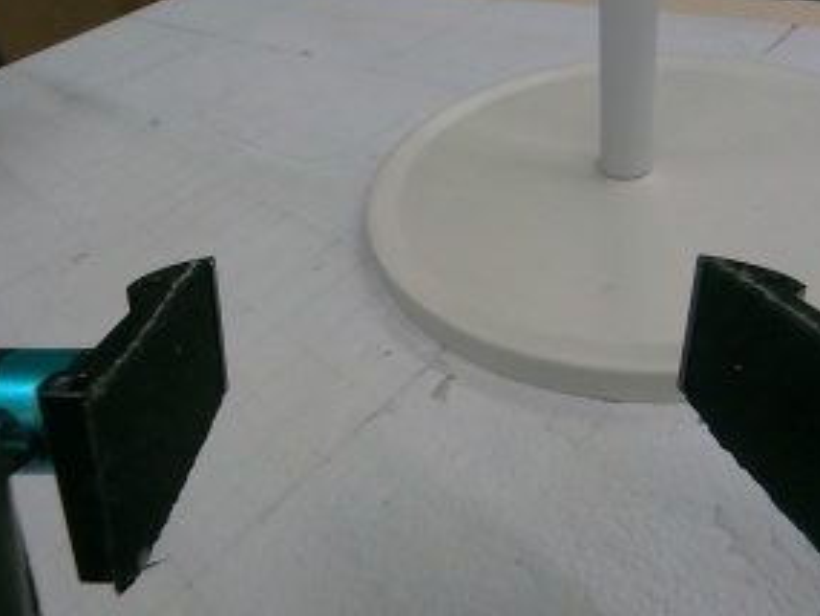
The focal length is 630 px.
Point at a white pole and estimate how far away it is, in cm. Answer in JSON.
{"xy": [631, 148], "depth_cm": 22.9}
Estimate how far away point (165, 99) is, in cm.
43.9
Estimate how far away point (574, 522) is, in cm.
15.3
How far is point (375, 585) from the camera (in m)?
0.151
